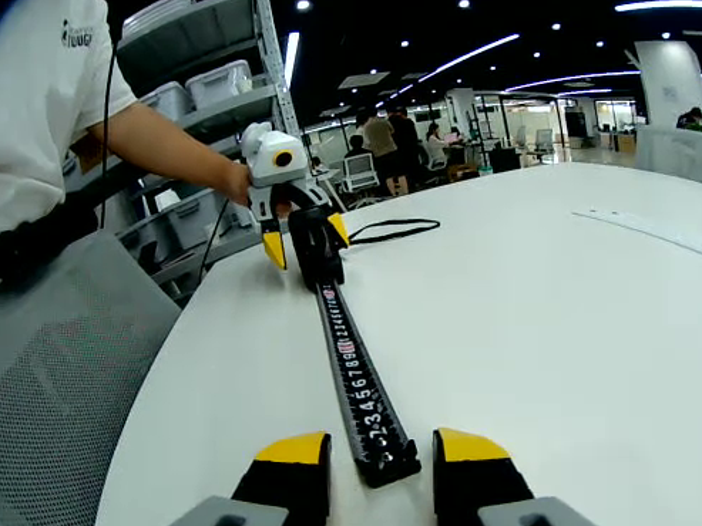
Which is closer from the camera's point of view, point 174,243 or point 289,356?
point 289,356

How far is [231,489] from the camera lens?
114mm

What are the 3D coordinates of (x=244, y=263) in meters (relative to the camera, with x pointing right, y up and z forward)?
(-0.204, 0.001, 0.551)

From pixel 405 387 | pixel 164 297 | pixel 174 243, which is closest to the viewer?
pixel 405 387

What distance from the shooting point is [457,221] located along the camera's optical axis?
0.428 metres

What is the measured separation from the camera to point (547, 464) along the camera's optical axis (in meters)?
0.083

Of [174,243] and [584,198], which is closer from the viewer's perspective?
[584,198]

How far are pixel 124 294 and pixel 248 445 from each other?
31.4cm

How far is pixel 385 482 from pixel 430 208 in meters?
0.507

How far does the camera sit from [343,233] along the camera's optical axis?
1.263 ft

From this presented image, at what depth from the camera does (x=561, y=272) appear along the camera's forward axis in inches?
8.51

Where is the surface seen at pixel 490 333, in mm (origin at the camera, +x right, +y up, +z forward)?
(90, -45, 177)

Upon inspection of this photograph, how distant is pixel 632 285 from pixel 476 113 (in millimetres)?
6102

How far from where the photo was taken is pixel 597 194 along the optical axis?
406mm

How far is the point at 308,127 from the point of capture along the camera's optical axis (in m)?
5.786

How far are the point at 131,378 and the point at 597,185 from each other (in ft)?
2.773

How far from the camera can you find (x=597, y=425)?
3.41 inches

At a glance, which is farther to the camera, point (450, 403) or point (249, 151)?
point (249, 151)

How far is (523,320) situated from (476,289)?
2.41 inches

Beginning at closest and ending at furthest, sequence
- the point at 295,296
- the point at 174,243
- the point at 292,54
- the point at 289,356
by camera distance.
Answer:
the point at 289,356 < the point at 295,296 < the point at 174,243 < the point at 292,54

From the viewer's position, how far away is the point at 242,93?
95.1 centimetres

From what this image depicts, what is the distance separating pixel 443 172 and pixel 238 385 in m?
4.774

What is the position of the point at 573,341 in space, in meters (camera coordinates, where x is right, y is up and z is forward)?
(0.133, -0.046, 0.141)
